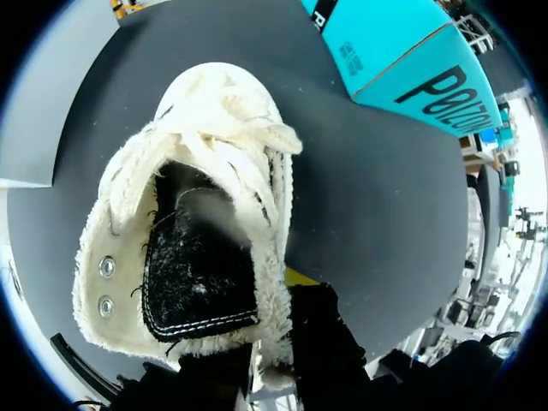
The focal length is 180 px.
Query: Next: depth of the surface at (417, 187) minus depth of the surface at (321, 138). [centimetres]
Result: 2.9cm
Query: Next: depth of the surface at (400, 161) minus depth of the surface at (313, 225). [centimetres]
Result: 2.7cm
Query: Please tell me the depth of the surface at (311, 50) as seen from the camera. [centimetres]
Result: 16.3cm
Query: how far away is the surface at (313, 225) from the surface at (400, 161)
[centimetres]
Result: 14.5cm
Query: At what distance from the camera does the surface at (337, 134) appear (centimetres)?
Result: 16.3cm
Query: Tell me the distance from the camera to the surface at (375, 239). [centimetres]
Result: 16.9cm
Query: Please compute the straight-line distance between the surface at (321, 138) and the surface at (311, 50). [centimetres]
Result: 13.1cm
